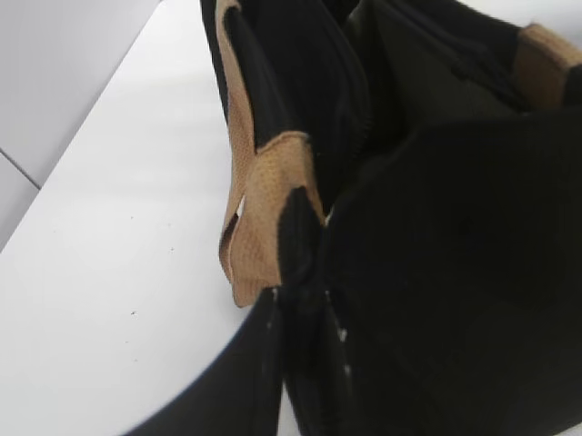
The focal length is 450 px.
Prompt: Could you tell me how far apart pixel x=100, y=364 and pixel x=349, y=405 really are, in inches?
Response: about 11.4 inches

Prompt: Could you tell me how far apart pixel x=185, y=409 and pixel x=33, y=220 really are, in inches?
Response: about 16.7 inches

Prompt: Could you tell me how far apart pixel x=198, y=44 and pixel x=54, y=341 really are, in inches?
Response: about 15.1 inches

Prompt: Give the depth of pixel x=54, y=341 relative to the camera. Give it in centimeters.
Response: about 33.2 centimeters

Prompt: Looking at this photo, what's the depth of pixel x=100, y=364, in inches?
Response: about 12.2 inches

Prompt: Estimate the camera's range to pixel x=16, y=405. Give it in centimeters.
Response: about 30.6 centimeters

